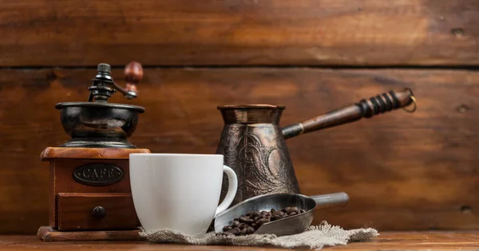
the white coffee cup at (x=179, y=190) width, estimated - 10.2cm
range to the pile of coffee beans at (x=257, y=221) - 87.3cm
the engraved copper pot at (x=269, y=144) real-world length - 22.4cm
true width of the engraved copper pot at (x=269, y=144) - 10.2cm
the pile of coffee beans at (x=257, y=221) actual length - 8.9cm
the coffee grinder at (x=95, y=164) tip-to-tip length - 18.4cm
